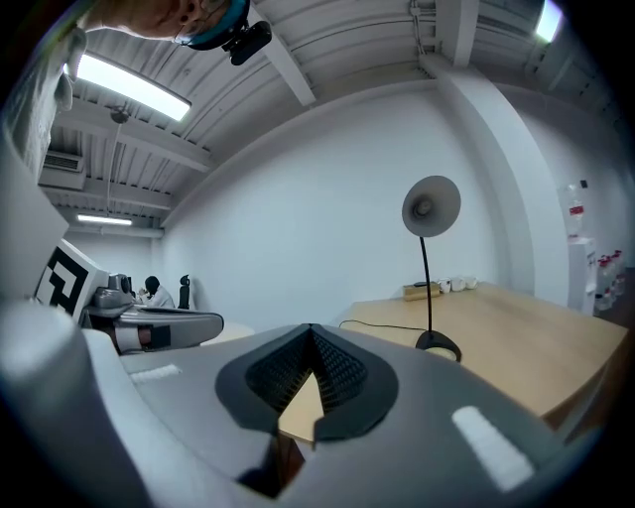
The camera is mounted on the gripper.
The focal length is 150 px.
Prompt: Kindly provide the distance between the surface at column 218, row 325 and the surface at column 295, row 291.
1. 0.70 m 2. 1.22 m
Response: 2

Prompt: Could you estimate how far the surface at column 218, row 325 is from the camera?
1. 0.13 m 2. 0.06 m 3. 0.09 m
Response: 1

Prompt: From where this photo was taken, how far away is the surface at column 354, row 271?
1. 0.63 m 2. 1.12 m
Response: 2

